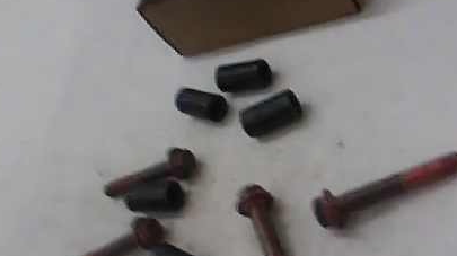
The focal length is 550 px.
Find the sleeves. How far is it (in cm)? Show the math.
Position in the image: (269, 112)
Endpoints: (243, 128), (298, 101)
Size in the image = √((298 - 243)² + (128 - 101)²) = 61 px
True size ≈ 3.7 cm
Depth = focal length × true size / size in the image = 550 × 3.7 / 61 = 33.4 cm
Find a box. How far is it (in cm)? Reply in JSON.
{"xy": [252, 9], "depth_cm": 36.4}
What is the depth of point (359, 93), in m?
0.32
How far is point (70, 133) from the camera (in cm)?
43.4
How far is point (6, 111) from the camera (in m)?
0.50
